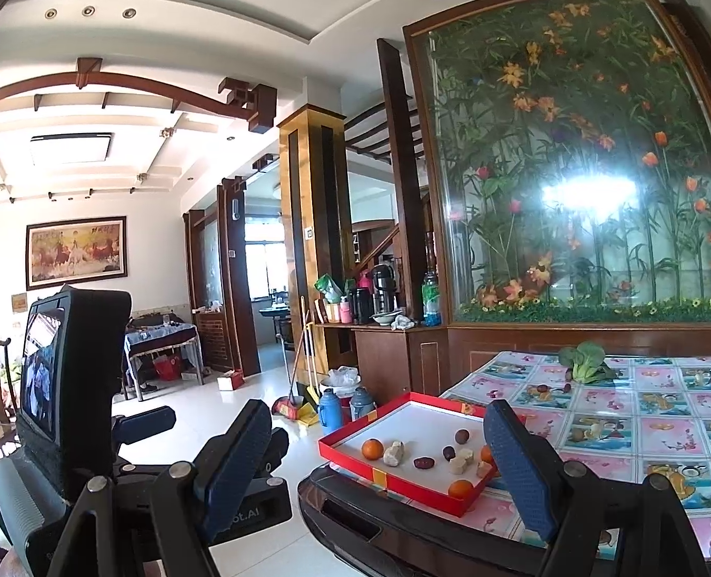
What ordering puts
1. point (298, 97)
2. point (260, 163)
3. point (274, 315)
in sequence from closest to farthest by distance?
point (298, 97) → point (260, 163) → point (274, 315)

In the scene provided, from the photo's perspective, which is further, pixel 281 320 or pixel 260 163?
pixel 281 320

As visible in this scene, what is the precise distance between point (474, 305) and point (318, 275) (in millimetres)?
1178

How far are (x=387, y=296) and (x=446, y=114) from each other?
1.277 meters

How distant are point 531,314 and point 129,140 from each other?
13.791ft

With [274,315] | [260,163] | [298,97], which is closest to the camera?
[298,97]

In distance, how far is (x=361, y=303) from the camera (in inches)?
81.85

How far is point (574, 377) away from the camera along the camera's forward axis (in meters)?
0.629

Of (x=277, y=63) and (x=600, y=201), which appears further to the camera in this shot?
(x=277, y=63)

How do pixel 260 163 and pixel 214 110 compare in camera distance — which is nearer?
pixel 214 110

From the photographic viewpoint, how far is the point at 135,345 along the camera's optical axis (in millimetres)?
2917

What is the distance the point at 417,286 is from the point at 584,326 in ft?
3.313

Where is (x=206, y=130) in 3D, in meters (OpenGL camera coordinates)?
(-1.644, 1.750, -2.998)

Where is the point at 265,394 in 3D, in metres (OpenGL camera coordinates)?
(-0.914, -1.046, -3.048)

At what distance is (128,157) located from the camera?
3152mm

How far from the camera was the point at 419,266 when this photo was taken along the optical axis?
1992 mm

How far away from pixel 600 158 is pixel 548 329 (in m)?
0.942

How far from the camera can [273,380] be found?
3.489 metres

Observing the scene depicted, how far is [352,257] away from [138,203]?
4.007 m

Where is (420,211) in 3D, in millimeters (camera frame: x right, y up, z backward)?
(414, 508, -2049)

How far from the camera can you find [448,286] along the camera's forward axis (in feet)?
5.982

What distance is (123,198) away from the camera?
4.062 m

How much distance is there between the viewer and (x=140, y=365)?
3271mm
